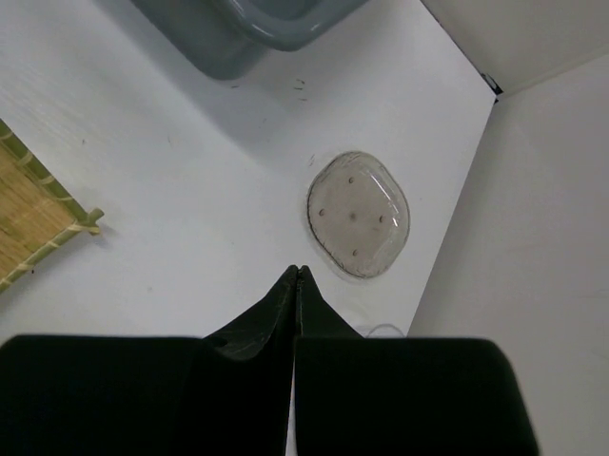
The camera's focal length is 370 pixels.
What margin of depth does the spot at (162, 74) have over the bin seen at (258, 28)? about 10.3 centimetres
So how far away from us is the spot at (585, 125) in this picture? about 49.9 centimetres
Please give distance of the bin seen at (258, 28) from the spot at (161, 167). about 16.3 centimetres
